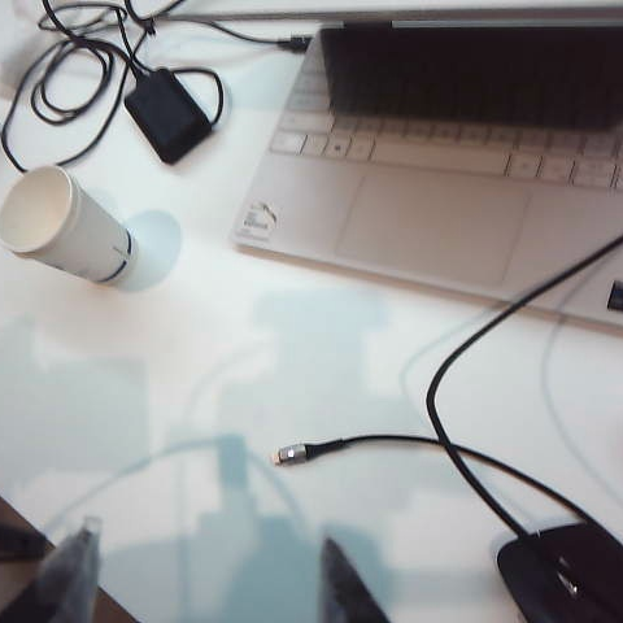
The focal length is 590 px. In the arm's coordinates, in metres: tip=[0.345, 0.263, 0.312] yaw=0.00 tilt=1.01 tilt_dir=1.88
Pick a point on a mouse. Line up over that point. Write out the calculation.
Mouse: at (545, 597)
Going straight down, the gripper lands at: (475, 554)
Error right in the image ~ 0.034 m
Error up in the image ~ -0.019 m
Image right, in the arm's axes = (cos(yaw), sin(yaw)) = (cos(0.00), sin(0.00)) = (1.000, 0.000)
Image up, in the arm's axes = (-sin(yaw), cos(yaw)) = (0.000, 1.000)
Move = error right * image right + error up * image up = 0.034 * (1.000, 0.000) + (-0.019) * (0.000, 1.000) = (0.034, -0.019) m
Target = tip + move = (0.345, 0.263) + (0.034, -0.019) = (0.379, 0.244) m
Length of the move = sqrt(0.034**2 + (-0.019)**2) = 0.039 m
Lined up before moving (within 0.02 m)? 0.039 >= 0.02, so no
